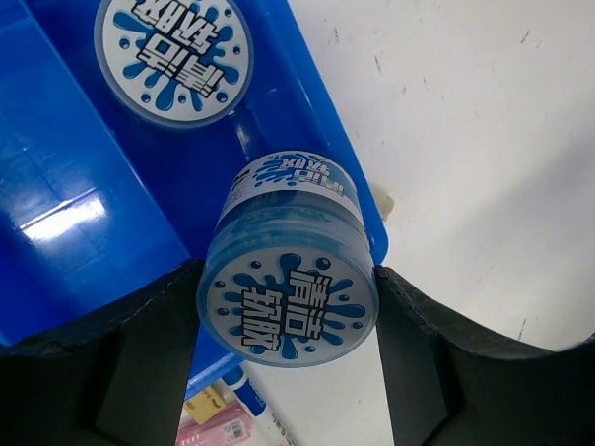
1. What's the camera's distance to the held disc at pixel x=290, y=315?
13.3 cm, roughly.
2. Of the two, the spot at pixel x=230, y=166 and the spot at pixel x=510, y=124, which one is farther back?
Looks like the spot at pixel x=510, y=124.
3. does the spot at pixel x=408, y=267 sit further than 44 cm away from the lens
Answer yes or no.
No
4. How much larger is the depth of the spot at pixel x=593, y=146 than that of the spot at pixel x=247, y=331?
23.7 cm more distance.
5. Determine whether the spot at pixel x=226, y=56 is positioned at a distance of less than 10 cm from the camera. Answer yes or no.
No
6. the camera and the spot at pixel x=234, y=223 more than 5 cm apart? Answer yes or no.
Yes
